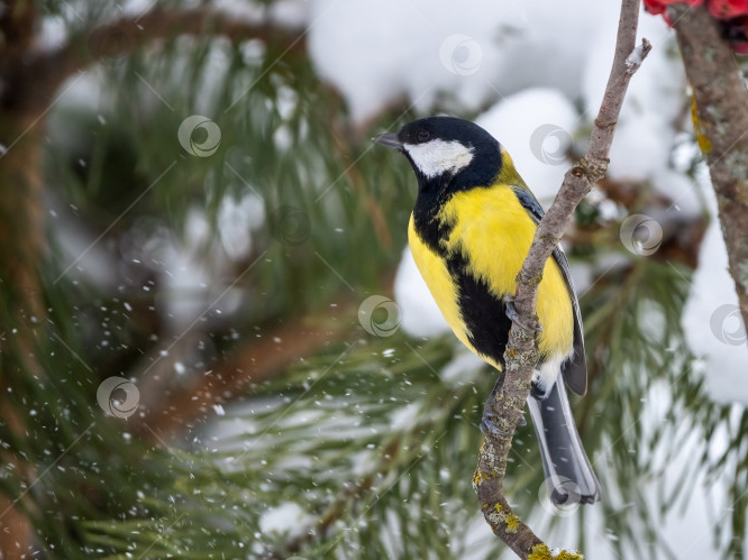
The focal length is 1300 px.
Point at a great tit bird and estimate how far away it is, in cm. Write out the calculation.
Location: (485, 272)
Opposite edges: (428, 120), (593, 501)
Span in pixels = sqrt((593 - 428)^2 + (501 - 120)^2) = 415 px
Real span: about 12.8 cm
Distance from the camera = focal length * real span / span in pixels = 1300 * 12.8 / 415 = 40.1 cm
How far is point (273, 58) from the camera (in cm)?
48.8
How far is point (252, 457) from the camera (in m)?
0.430
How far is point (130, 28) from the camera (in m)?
0.486
